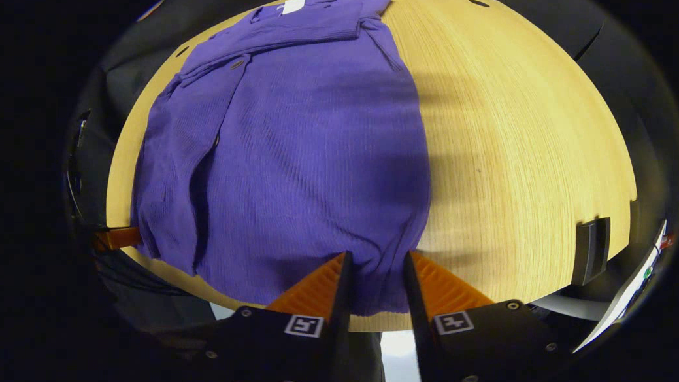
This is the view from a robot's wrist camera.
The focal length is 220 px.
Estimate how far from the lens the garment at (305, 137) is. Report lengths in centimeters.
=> Roughly 16.0 cm.
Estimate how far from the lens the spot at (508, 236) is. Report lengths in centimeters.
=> Roughly 12.0 cm.
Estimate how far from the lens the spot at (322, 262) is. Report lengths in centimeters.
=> Roughly 14.1 cm.
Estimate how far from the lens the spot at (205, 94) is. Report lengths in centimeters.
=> Roughly 19.9 cm.
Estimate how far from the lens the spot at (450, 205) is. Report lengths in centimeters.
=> Roughly 13.5 cm.
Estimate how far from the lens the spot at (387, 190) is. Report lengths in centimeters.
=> Roughly 14.1 cm.
